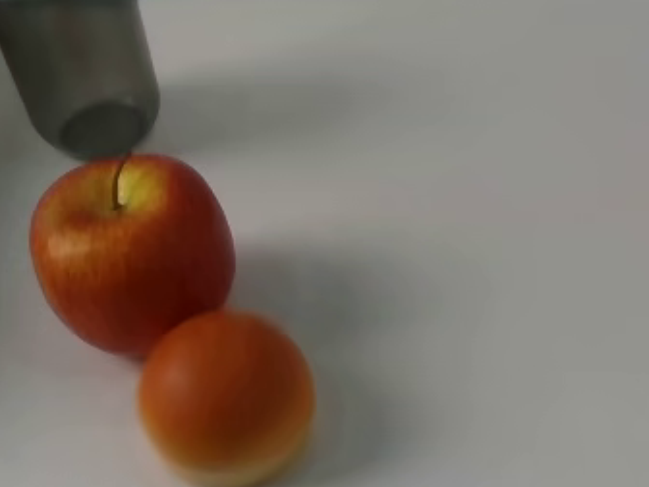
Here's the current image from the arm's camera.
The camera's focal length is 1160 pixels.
real distance the red apple at [132, 250] to pixel [547, 126] (centimeters)	22.5
pixel [613, 99] range from camera (centimeters)	57.0
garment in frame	No.
round orange-peach fruit pixel	[226, 401]
dark translucent cup (x, y)	[66, 33]
